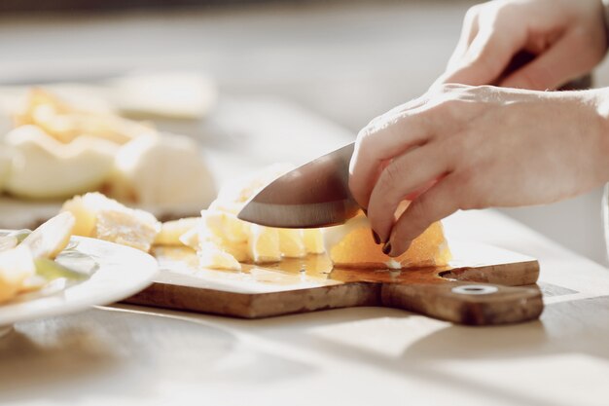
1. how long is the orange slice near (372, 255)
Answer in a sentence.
In real life, the orange slice near (372, 255) is about 71 mm long.
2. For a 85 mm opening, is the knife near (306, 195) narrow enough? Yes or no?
yes
